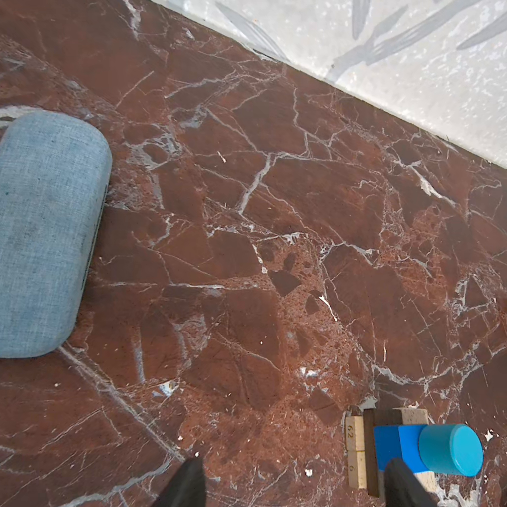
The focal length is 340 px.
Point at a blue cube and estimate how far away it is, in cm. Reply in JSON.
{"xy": [396, 439], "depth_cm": 24.4}
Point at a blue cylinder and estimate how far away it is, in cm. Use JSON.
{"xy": [448, 443], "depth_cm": 22.1}
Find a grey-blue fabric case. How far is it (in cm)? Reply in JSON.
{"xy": [13, 287], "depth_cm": 18.7}
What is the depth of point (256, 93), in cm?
37.1
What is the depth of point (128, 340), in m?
0.237
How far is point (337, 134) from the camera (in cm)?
40.9
